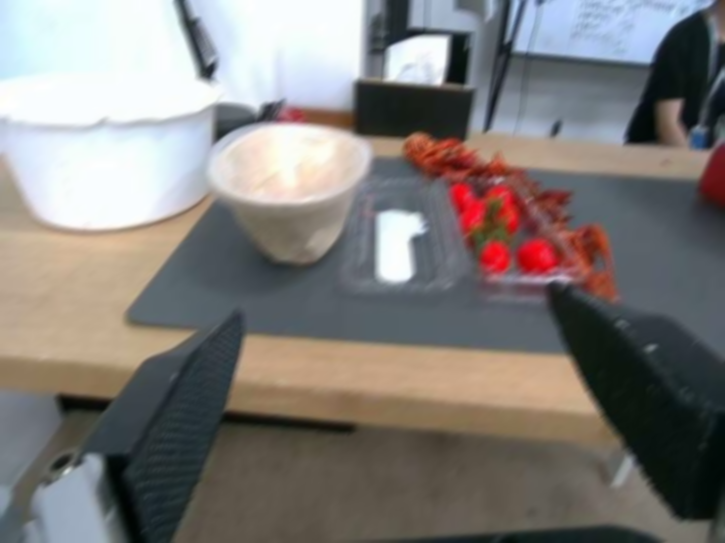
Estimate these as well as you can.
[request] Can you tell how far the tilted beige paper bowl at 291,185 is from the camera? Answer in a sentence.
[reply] The depth of the tilted beige paper bowl at 291,185 is 416 mm.
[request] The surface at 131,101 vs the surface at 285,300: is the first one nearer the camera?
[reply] Nope.
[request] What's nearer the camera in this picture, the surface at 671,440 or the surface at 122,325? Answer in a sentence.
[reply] Of the surface at 671,440 and the surface at 122,325, the camera is closer to the surface at 671,440.
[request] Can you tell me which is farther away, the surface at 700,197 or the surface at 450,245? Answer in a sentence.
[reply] Of the surface at 700,197 and the surface at 450,245, the one sitting further away is the surface at 700,197.
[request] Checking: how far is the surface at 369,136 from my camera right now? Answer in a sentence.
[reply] The estimated depth of the surface at 369,136 from the camera is 725 mm.
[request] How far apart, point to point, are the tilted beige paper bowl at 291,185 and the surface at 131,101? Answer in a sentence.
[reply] Measured in 3D, the distance from the tilted beige paper bowl at 291,185 to the surface at 131,101 is 260 mm.
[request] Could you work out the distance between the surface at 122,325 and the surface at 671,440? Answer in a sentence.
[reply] Going straight from the surface at 122,325 to the surface at 671,440 covers 310 mm.
